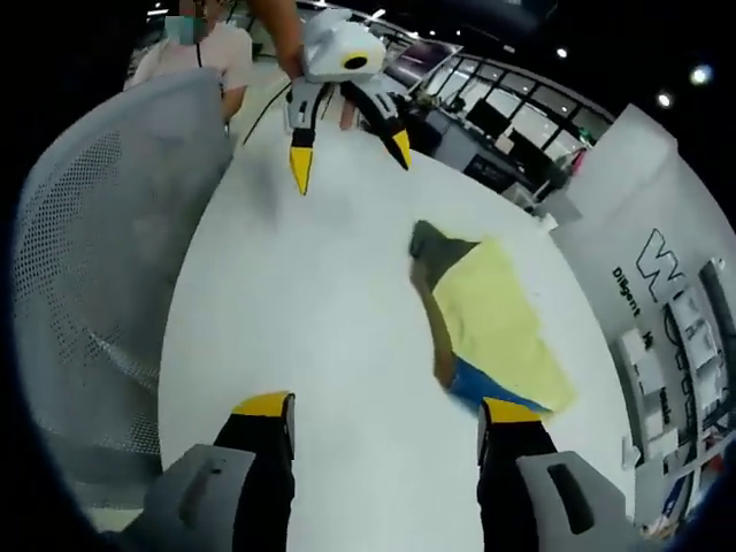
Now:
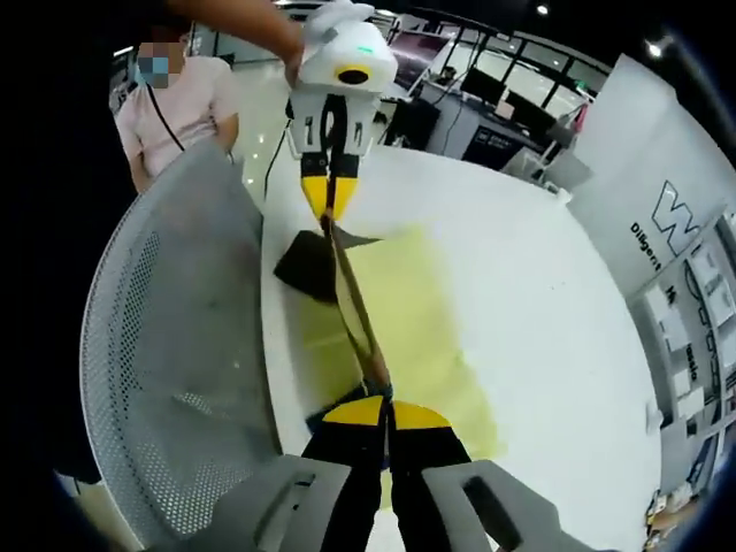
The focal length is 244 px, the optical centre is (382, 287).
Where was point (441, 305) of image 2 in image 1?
[395, 271]
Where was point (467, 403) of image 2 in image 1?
[412, 390]
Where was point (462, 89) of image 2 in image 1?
[467, 118]
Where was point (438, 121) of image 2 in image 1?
[438, 145]
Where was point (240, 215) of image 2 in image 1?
[211, 146]
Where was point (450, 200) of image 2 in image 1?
[428, 190]
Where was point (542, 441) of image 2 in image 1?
hidden
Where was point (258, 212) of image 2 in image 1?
[230, 152]
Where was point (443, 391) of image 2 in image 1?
[381, 366]
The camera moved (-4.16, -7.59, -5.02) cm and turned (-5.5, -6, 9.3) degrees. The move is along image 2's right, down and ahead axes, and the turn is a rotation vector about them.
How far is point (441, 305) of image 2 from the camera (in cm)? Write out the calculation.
Match in image 1: (395, 271)
Lens distortion: small
Corrected for the turn = (395, 271) rotated by (5.5, 6, -9.3) degrees = (416, 243)
Disparity in y = 243 - 305 = -62 px
Pixels from centre = 243 - 287 = -44 px
Depth = (focal length · move down - pixels from centre · move ahead) / disparity = (244 · (-7.59) - (-44) · (-5.02)) / (-62) = (-1851.96 - 220.88) / (-62) = -2072.84 / (-62) = 33.4 cm
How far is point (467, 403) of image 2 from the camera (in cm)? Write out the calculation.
Match in image 1: (412, 390)
Lens distortion: too large to triangulate
Depth by eye ≈ 26.5 cm
